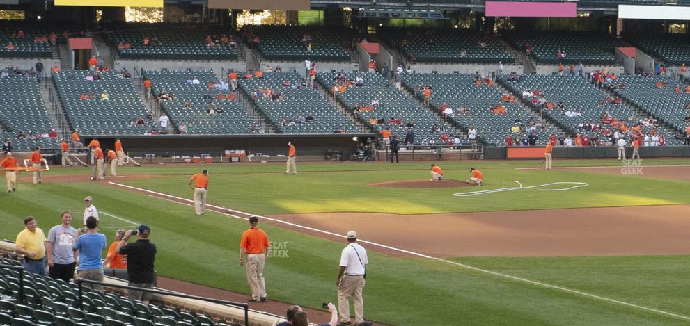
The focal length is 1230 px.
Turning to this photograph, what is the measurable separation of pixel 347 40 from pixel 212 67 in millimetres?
10359

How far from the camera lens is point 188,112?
6500cm

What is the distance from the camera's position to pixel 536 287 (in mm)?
26453

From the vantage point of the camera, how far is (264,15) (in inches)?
3147

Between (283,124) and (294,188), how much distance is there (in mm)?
18337

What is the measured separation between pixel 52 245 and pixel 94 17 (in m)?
55.6

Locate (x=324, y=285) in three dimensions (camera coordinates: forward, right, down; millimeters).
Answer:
(26813, -440, 2662)

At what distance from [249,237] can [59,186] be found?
79.5 ft

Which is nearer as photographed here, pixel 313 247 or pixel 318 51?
pixel 313 247

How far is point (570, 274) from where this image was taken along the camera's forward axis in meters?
28.1

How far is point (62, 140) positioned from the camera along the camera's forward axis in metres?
60.7

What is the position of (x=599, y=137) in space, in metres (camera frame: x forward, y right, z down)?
(68.47, 14.34, -1.42)

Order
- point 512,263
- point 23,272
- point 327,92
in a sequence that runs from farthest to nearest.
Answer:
point 327,92, point 512,263, point 23,272

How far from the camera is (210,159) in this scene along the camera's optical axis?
2439 inches

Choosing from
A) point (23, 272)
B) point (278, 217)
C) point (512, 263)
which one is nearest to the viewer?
point (23, 272)

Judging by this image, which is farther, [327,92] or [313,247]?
[327,92]

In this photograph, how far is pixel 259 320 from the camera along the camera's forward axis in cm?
2133

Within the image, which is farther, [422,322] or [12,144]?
[12,144]

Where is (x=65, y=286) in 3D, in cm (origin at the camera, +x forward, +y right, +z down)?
(2102, -466, 207)

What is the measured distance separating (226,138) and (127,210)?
23.8 m

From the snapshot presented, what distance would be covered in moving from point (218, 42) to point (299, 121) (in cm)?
1258

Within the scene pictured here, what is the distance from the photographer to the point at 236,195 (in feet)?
147

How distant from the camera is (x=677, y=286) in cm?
2625
